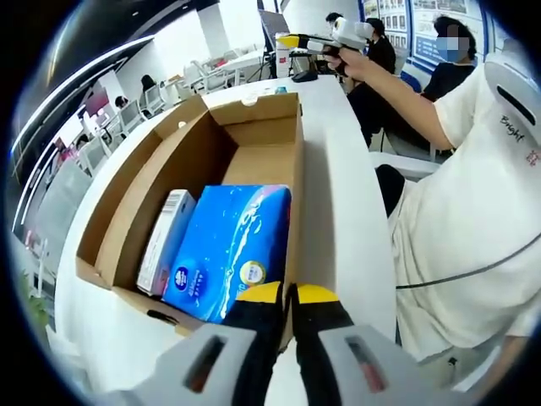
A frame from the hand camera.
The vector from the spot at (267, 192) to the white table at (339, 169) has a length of 13.5 centimetres.
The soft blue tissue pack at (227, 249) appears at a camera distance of 13.7 centimetres.
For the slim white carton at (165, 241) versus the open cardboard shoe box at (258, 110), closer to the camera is the slim white carton.
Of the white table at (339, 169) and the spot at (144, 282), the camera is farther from the white table at (339, 169).
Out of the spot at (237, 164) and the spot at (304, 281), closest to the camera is the spot at (304, 281).
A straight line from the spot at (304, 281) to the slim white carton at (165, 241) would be 14.7 centimetres long.
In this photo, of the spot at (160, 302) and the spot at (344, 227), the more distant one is the spot at (344, 227).
